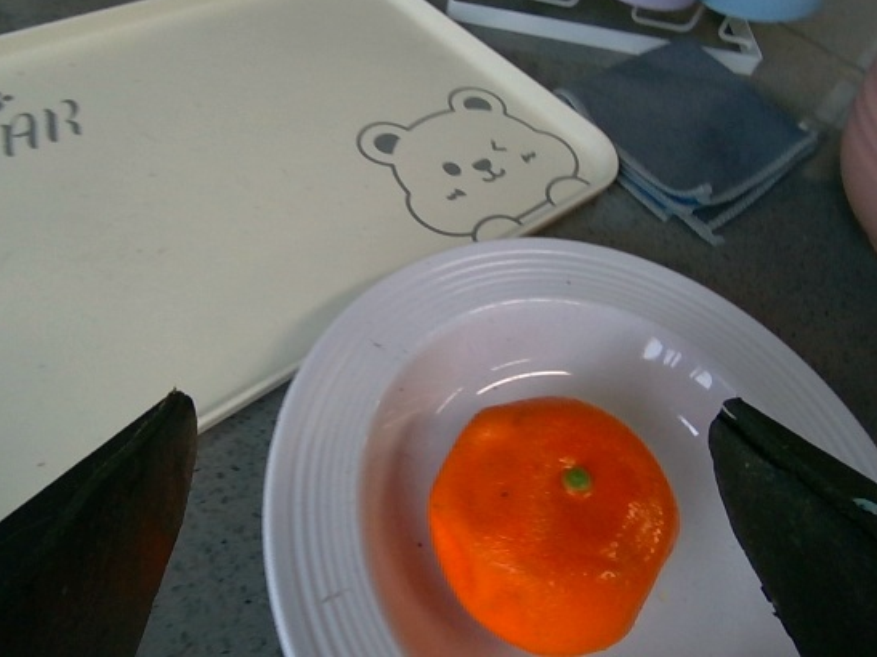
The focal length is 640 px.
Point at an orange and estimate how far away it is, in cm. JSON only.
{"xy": [553, 513], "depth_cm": 17.4}
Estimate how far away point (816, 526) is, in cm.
7.9
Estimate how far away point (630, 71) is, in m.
0.403
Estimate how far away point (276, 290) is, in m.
0.278
